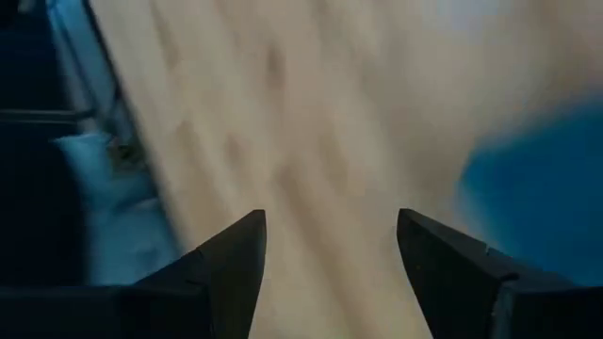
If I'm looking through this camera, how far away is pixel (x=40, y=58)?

It's roughly 2.038 metres from the lens.

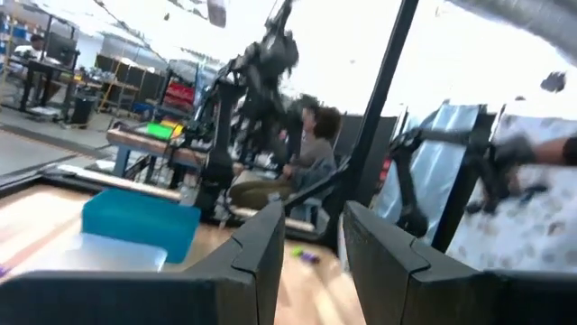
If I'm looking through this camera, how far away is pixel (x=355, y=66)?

It's roughly 4.821 metres from the lens.

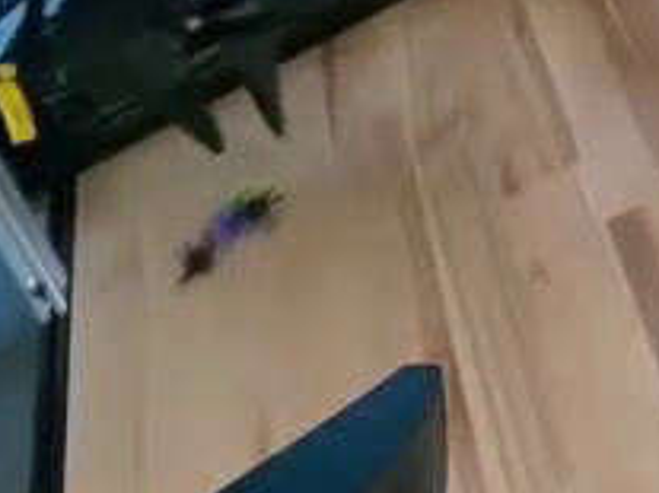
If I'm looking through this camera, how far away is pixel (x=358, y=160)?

It's roughly 0.584 metres from the lens.

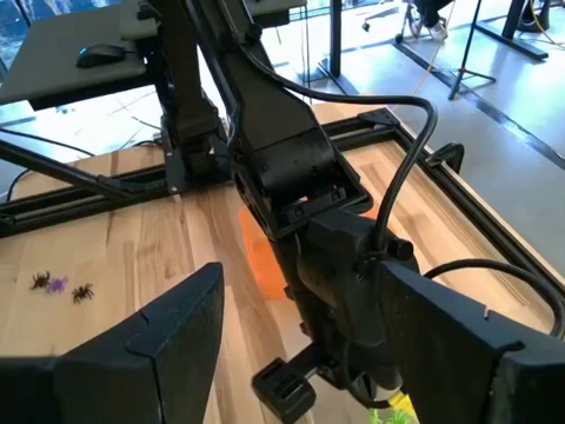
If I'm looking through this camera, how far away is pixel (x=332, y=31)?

It's roughly 2.595 metres from the lens.

